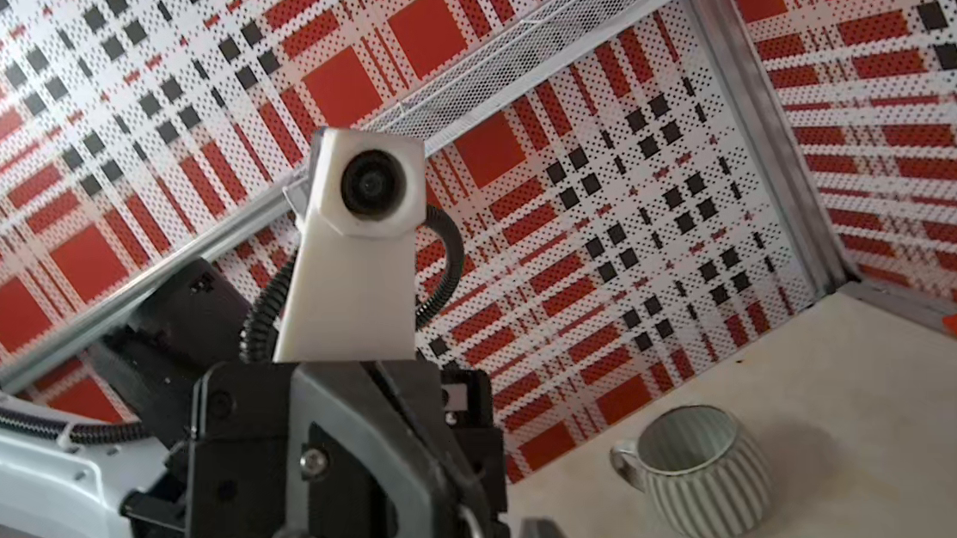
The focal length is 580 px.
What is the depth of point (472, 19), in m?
0.66
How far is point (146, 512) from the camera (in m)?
0.28
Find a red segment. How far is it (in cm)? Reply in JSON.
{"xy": [424, 26], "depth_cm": 65.7}
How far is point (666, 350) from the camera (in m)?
0.74
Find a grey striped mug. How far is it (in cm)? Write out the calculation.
Pixel: (727, 480)
Endpoints: (656, 513), (742, 429)
Size in pixels = √((742 - 656)² + (513 - 429)²) = 120 px
Physical size ≈ 9.6 cm
Distance = focal length × physical size / size in pixels = 580 × 9.6 / 120 = 46.4 cm
